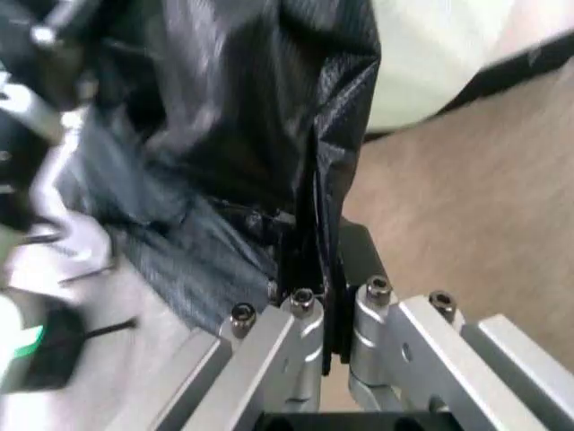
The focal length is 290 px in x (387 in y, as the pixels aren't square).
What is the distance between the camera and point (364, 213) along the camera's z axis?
614 mm

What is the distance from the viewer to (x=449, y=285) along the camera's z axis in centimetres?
47.4

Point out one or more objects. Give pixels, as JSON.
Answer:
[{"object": "bin", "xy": [430, 63]}]
